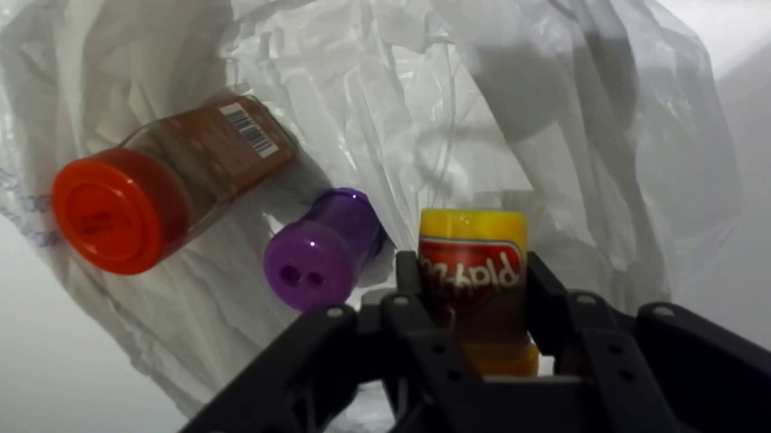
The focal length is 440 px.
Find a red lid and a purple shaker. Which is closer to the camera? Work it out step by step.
Red lid: at (118, 197), depth ≈ 14.5 cm
Purple shaker: at (320, 251), depth ≈ 19.3 cm
Depths: 14.5 < 19.3
Answer: red lid
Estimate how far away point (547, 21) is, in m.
0.184
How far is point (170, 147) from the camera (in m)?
0.165
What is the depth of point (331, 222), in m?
0.211
